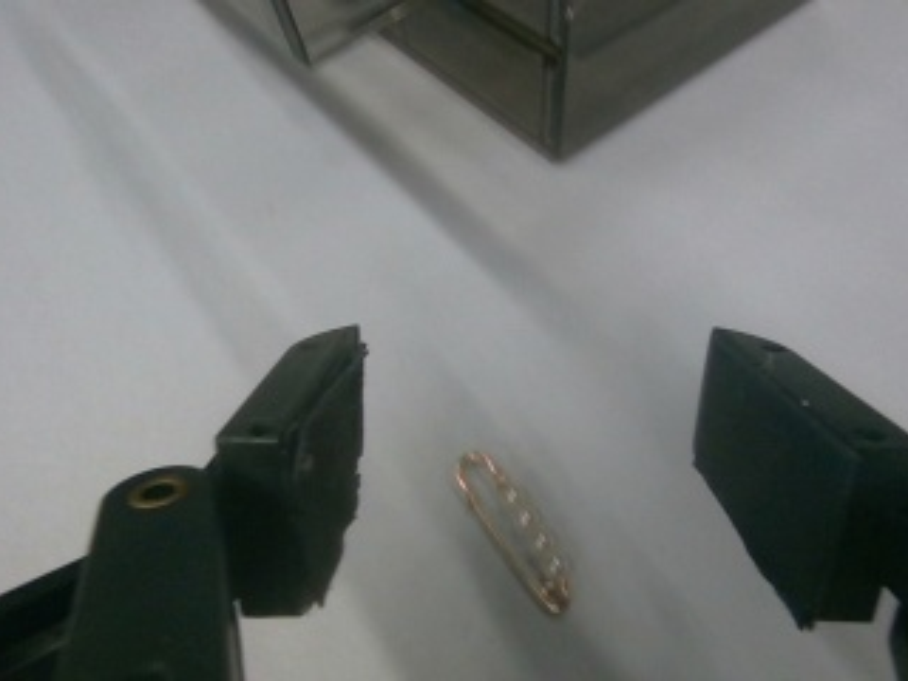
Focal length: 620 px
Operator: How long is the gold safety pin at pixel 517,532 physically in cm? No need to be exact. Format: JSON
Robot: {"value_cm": 4}
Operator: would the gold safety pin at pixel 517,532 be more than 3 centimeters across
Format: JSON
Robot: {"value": false}
